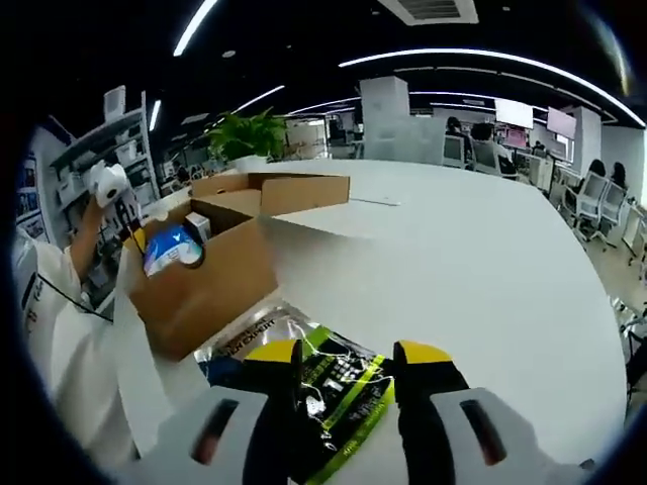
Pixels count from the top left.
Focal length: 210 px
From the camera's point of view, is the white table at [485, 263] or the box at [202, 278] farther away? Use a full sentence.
Checking the box at [202, 278] against the white table at [485, 263], the farther from the camera turns out to be the white table.
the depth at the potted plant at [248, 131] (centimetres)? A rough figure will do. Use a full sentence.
From where the picture was taken, the potted plant at [248, 131] is about 73cm away.
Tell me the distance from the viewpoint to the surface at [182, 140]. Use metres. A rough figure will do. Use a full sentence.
The depth of the surface at [182, 140] is 3.91m.
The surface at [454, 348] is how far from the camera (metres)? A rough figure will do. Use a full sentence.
The estimated depth of the surface at [454, 348] from the camera is 0.15m.
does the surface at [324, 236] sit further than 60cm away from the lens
No
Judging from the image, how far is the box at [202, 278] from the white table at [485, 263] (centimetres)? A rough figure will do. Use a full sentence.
Measured in 3D, the distance from the box at [202, 278] to the white table at [485, 263] is 33cm.
